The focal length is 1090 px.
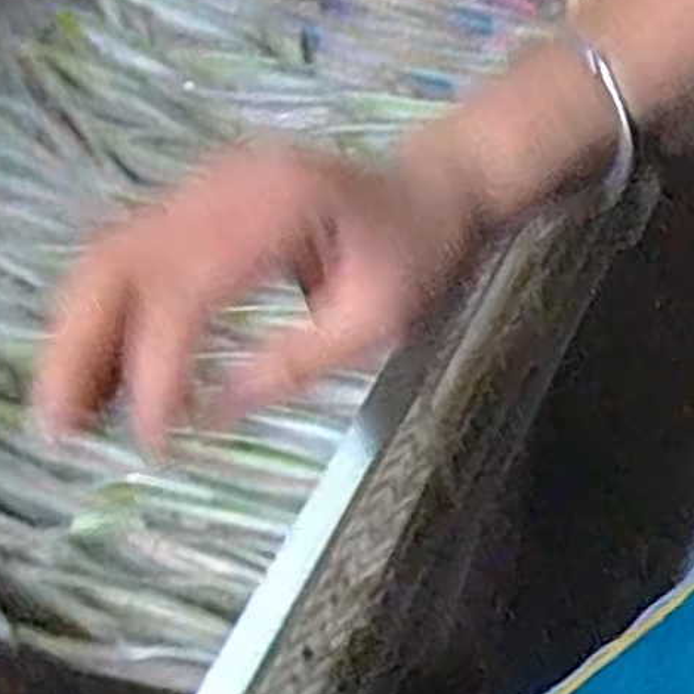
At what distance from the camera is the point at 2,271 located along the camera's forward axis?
0.694m

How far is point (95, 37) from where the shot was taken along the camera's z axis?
0.760 meters

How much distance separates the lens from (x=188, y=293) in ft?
1.003

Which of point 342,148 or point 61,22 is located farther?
point 61,22

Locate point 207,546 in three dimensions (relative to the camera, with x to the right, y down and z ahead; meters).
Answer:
(-0.070, 0.103, 0.580)

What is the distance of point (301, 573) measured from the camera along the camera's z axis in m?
0.453

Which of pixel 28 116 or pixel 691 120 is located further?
pixel 28 116

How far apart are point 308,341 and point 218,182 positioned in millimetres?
52

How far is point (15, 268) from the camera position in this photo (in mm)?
693

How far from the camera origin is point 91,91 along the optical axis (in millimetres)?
751

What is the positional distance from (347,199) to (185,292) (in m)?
0.053

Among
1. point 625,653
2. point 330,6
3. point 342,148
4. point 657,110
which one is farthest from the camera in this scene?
point 330,6

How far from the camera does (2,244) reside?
700 mm

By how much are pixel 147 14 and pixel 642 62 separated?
463mm

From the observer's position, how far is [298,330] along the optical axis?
321 mm

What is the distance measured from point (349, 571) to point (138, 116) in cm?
33.6

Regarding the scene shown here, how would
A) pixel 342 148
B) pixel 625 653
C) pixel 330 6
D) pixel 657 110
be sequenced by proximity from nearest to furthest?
pixel 657 110, pixel 625 653, pixel 342 148, pixel 330 6

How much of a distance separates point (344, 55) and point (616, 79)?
1.201 ft

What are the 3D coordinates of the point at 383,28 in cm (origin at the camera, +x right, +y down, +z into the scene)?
(2.6, -21.2, 73.2)

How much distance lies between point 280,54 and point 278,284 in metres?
0.457

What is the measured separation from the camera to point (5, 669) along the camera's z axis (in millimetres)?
563

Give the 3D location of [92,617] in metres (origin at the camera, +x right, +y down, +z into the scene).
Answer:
(-0.125, 0.136, 0.570)

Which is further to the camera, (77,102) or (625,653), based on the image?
(77,102)
